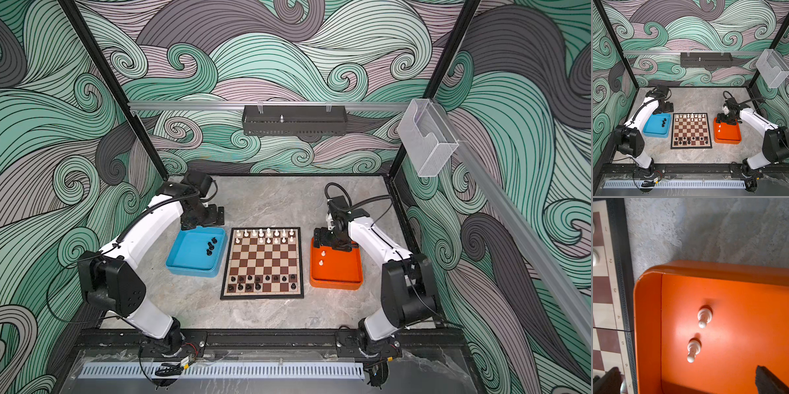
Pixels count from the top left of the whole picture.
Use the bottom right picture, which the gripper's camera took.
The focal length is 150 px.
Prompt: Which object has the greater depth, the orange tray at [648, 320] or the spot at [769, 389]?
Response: The orange tray at [648, 320] is farther.

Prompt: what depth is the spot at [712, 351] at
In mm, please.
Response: Approximately 175 mm.

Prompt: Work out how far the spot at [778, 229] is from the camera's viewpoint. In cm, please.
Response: Estimated at 13.1 cm.

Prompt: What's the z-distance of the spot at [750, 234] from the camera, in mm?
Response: 136 mm or so.

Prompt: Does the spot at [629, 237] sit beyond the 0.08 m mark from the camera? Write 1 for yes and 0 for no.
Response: 1

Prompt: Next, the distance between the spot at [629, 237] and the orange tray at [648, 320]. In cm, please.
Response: Close to 9.0 cm.

